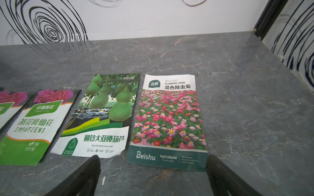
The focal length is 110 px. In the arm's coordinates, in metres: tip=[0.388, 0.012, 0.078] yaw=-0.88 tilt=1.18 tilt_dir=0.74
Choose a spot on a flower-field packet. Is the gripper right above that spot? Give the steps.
Flower-field packet: at (169, 118)
Where the gripper would land: (159, 173)
Error right in the image ≈ 0.021 m
Error up in the image ≈ 0.075 m
Image right, in the arm's axes = (cos(yaw), sin(yaw)) = (cos(-0.88), sin(-0.88)) = (0.637, -0.771)
Image up, in the arm's axes = (-sin(yaw), cos(yaw)) = (0.771, 0.637)
Move = error right * image right + error up * image up = 0.021 * (0.637, -0.771) + 0.075 * (0.771, 0.637) = (0.071, 0.032) m
New position = tip + move = (0.388, 0.012) + (0.071, 0.032) = (0.459, 0.044) m
Distance to move = sqrt(0.071^2 + 0.032^2) = 0.078 m
Lined up (within 0.02 m)? 0.078 >= 0.02, so no
